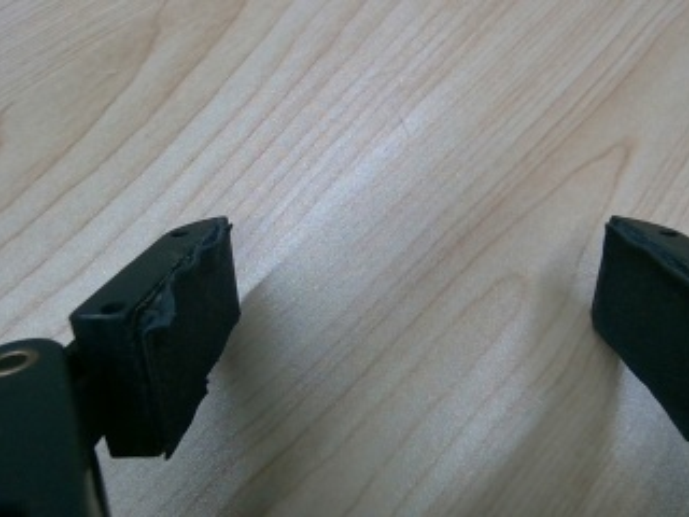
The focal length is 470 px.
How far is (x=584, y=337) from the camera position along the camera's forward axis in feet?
0.31

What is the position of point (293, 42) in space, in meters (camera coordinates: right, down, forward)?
(-0.014, -0.062, 0.136)

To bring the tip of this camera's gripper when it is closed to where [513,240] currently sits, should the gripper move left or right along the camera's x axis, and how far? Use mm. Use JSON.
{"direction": "right", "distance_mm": 20}

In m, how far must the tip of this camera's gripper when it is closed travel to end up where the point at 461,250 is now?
0.01

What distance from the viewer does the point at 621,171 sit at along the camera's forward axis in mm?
111

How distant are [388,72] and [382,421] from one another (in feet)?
0.30

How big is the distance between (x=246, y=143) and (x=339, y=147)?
24mm

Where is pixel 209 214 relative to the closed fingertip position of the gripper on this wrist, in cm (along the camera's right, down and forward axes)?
(-5.1, -1.3, 0.4)

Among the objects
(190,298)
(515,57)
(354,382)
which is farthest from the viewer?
(515,57)

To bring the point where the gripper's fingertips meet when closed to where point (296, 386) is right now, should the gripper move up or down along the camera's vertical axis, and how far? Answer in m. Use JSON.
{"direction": "down", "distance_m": 0.024}

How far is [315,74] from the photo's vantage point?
130mm

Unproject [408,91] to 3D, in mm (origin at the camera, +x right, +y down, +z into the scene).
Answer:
(17, -45, 126)

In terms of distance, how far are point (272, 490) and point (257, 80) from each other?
0.10 metres

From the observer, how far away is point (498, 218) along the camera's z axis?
108mm

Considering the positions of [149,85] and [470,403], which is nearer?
[470,403]

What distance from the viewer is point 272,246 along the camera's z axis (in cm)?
11.0

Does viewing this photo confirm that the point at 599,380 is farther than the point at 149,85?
No

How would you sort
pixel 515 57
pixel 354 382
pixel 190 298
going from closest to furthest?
pixel 190 298 → pixel 354 382 → pixel 515 57

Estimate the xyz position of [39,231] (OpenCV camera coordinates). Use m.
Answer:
(-0.071, -0.006, 0.115)

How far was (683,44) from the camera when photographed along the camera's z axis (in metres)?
0.13

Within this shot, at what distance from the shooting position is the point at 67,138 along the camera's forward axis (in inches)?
4.97

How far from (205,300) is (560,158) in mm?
91

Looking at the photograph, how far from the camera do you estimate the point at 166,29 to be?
0.464 ft

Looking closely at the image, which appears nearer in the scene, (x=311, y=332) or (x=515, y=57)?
(x=311, y=332)

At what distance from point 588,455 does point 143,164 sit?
120 millimetres

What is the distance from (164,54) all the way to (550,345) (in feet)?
0.42

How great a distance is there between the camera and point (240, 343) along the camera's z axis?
10.1 centimetres
